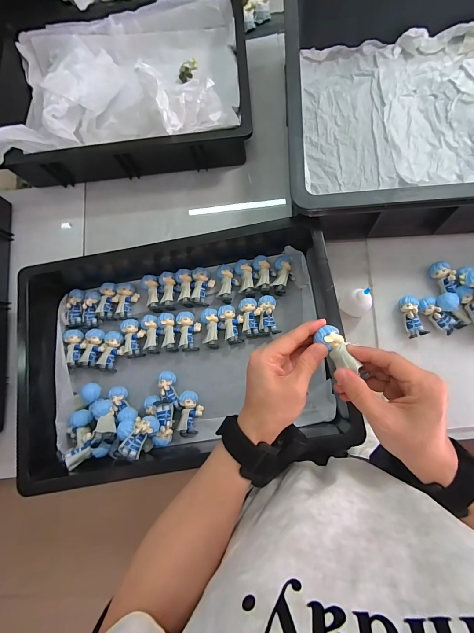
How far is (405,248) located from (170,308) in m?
0.390

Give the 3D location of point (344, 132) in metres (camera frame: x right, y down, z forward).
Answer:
(0.195, -0.332, 0.529)

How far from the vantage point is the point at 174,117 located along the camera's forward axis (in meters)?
0.482

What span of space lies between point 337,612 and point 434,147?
2.058ft

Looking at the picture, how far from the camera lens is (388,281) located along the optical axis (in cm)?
47.0

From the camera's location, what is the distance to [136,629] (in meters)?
0.228

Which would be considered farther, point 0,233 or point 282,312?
point 0,233

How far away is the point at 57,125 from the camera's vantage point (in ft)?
1.606

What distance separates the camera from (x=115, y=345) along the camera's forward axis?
507 mm

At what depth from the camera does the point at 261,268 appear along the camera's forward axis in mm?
489

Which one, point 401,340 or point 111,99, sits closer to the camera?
point 401,340

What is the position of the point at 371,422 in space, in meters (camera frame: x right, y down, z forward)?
(0.115, 0.088, 0.255)

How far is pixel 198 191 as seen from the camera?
56.9cm

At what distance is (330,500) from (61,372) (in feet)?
1.382

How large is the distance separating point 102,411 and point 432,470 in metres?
0.407

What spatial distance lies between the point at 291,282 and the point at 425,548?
0.366 meters

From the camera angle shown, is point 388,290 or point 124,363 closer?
point 388,290

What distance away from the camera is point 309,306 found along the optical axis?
484 mm

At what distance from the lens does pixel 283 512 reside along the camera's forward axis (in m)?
0.247

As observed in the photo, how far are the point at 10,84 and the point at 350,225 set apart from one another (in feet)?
2.189

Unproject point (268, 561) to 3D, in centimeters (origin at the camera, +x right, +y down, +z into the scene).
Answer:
(2.2, 16.1, 20.7)
